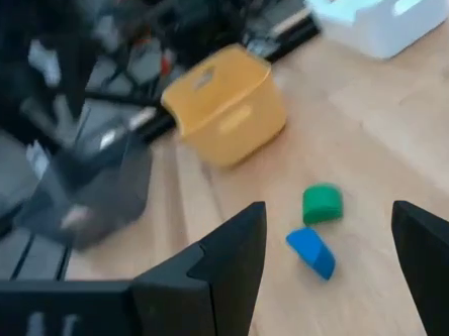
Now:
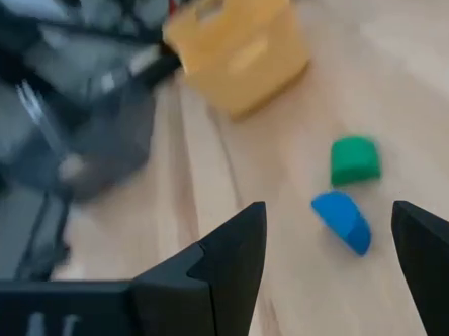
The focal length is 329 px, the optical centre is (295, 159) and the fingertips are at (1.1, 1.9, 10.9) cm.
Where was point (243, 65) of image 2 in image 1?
[231, 126]
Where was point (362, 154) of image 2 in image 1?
[328, 198]
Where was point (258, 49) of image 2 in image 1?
[244, 113]
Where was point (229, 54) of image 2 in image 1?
[219, 117]
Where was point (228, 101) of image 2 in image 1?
[218, 157]
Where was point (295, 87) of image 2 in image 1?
[274, 143]
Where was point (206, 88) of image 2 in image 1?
[200, 146]
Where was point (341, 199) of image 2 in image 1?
[310, 233]
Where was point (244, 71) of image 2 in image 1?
[232, 131]
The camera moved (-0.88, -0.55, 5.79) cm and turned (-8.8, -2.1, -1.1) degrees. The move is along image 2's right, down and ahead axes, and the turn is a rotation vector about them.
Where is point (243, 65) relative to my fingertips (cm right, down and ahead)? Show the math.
In image 1: (231, 126)
Lens distortion: small
Without the rotation = (231, 126) rotated by (8.8, 2.1, 1.1) degrees = (243, 73)
Shift in y = 73 - 65 = 8 px, too small to triangulate
Estimated depth: about 31.9 cm
Right of the camera = (x - centre x) * depth / focal length = (243 - 295) * 31.9 / 329 = -5.0 cm
Down from the camera = (y - centre y) * depth / focal length = (65 - 159) * 31.9 / 329 = -9.1 cm
Offset = (right, down, depth) - fingertips = (-5.0, -9.1, 31.9) - (1.1, 1.9, 10.9) = (-6.1, -11.0, 21.0) cm
Would the fingertips close on that exact spot? no
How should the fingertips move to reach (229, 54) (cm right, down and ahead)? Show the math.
In image 1: (219, 117)
Lens distortion: small
Without the rotation = (219, 117) rotated by (8.8, 2.1, 1.1) degrees = (231, 63)
Shift in y = 63 - 54 = 9 px, too small to triangulate
Estimated depth: about 30.9 cm
Right of the camera = (x - centre x) * depth / focal length = (229 - 295) * 30.9 / 329 = -6.2 cm
Down from the camera = (y - centre y) * depth / focal length = (54 - 159) * 30.9 / 329 = -9.9 cm
Offset = (right, down, depth) - fingertips = (-6.2, -9.9, 30.9) - (1.1, 1.9, 10.9) = (-7.3, -11.8, 20.0) cm
Would the fingertips close on that exact spot? no
